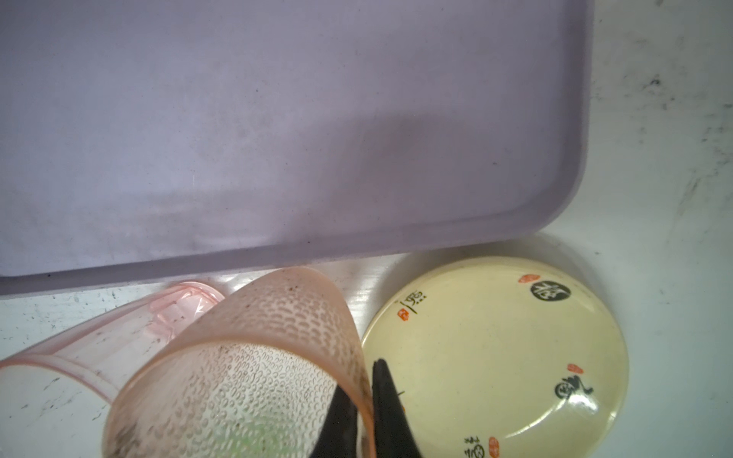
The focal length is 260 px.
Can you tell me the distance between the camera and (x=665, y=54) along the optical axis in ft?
0.387

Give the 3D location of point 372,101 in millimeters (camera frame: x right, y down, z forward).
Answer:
(3, -57, 127)

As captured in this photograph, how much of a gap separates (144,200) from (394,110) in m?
0.146

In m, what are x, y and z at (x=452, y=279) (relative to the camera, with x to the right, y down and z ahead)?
(0.048, 0.028, 0.142)

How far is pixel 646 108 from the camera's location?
4.86 inches

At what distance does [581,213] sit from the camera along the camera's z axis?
0.137 metres

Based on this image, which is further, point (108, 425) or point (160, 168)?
point (160, 168)

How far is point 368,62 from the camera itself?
123 millimetres

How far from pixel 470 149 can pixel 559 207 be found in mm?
51

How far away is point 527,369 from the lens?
158mm

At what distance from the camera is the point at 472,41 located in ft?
0.387

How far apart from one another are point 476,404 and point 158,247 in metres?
0.218

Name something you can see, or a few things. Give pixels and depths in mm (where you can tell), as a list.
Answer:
- cream plate (495, 357): 158 mm
- pink dimpled glass (254, 357)
- lilac tray (277, 119): 131 mm

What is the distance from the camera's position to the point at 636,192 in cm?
13.3

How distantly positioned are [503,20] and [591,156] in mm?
76

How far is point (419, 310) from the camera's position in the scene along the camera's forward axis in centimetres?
15.2

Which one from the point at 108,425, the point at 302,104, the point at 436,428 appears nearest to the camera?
the point at 108,425

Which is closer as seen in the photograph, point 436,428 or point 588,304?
point 588,304
